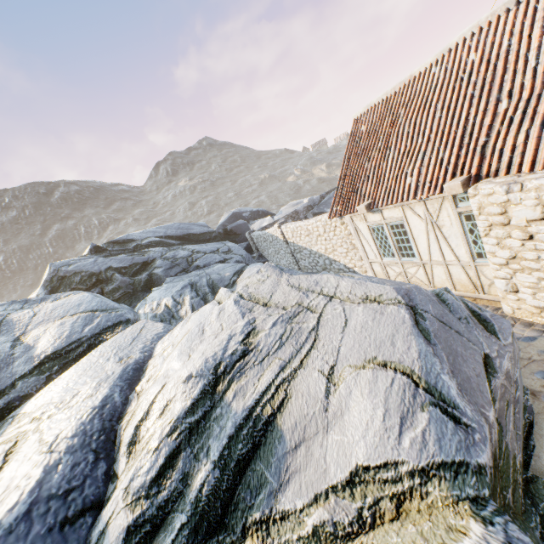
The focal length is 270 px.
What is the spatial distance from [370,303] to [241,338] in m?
1.83

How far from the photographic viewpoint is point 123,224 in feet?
252

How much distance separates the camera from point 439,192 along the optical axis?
635cm

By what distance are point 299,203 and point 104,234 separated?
6632 cm

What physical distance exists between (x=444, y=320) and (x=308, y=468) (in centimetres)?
213

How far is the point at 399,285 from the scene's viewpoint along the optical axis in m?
3.54

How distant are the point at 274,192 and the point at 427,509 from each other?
69.1m

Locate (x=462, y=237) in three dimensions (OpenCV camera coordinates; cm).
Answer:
(457, -82, 651)

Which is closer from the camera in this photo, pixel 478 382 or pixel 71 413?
pixel 478 382

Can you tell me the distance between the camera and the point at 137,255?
17.5m

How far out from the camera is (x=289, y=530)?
227 cm

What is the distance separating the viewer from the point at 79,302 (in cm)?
1001

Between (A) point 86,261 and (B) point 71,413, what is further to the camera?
(A) point 86,261

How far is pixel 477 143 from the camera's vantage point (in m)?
5.85

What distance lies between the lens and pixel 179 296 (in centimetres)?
1152

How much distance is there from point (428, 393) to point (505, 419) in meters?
0.97

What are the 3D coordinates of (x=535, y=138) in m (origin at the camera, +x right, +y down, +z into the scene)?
(4.67, -2.37, 4.82)

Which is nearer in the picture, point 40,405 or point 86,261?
point 40,405

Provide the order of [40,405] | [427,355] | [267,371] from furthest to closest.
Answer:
1. [40,405]
2. [267,371]
3. [427,355]

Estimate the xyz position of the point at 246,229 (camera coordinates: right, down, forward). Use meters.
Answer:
(-2.25, -3.78, 24.44)

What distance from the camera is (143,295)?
51.5 feet

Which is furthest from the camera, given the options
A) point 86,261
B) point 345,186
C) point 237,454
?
point 86,261

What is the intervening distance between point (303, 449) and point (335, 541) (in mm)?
672
